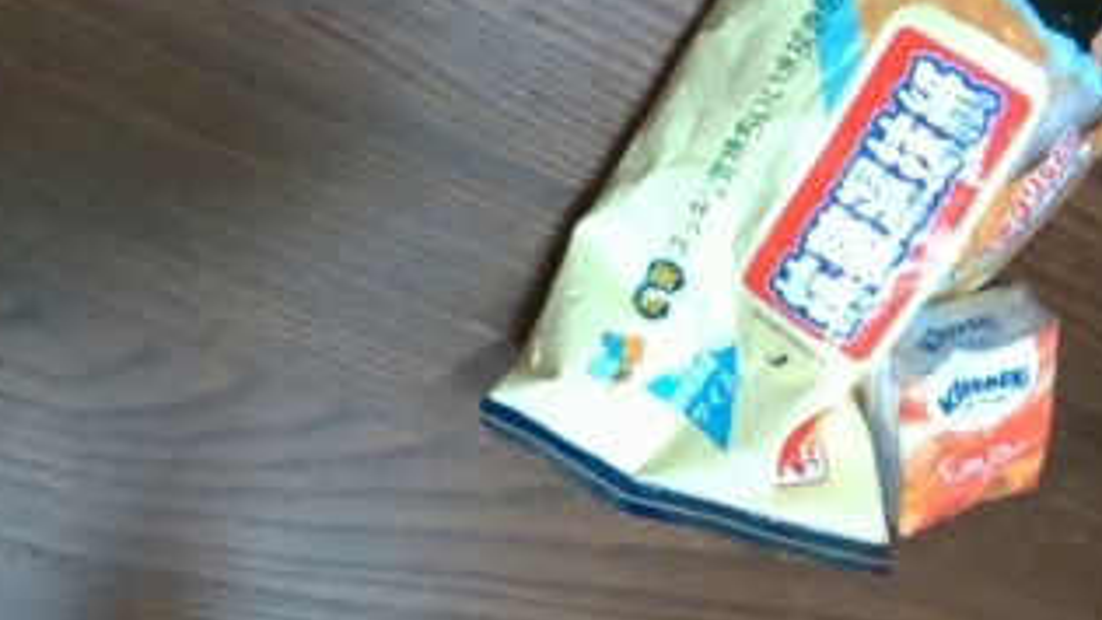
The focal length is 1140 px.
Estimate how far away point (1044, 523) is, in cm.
40.2
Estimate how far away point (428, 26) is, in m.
0.32
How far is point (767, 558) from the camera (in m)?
0.39
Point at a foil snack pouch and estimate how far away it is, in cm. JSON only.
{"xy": [970, 8], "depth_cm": 32.1}
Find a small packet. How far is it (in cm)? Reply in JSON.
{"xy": [963, 387], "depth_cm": 34.4}
